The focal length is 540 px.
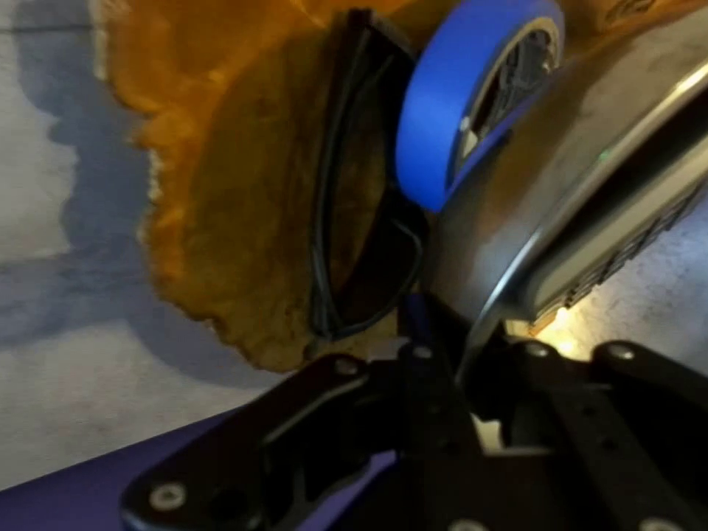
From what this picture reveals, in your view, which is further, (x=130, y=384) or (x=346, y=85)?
(x=130, y=384)

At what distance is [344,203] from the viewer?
0.825ft

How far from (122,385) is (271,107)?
17.2 cm

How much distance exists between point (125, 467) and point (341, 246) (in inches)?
7.26

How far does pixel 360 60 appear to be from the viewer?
7.85 inches

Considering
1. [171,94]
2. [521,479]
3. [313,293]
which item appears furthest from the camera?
[313,293]

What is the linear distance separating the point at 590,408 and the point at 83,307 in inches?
8.69

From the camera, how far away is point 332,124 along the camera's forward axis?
20.4cm

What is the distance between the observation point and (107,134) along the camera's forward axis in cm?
20.8

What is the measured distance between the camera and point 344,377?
0.115 meters

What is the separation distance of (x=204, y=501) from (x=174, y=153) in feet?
0.390

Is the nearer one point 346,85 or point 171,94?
point 171,94

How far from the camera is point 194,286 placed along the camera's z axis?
0.675ft

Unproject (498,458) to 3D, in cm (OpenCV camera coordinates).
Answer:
(2.5, 3.3, 9.3)

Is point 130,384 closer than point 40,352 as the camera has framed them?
No

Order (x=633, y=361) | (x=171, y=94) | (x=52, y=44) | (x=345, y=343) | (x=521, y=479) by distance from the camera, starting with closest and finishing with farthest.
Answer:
(x=521, y=479), (x=633, y=361), (x=171, y=94), (x=52, y=44), (x=345, y=343)

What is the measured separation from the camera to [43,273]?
22.5cm

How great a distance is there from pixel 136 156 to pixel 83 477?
0.632ft

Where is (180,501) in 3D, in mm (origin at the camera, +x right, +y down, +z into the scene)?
(-27, 36, 82)

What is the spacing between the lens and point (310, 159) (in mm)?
226

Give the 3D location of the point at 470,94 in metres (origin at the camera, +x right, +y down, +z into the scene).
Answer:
(0.041, -0.060, 0.192)

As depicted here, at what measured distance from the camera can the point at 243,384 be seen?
12.99 inches
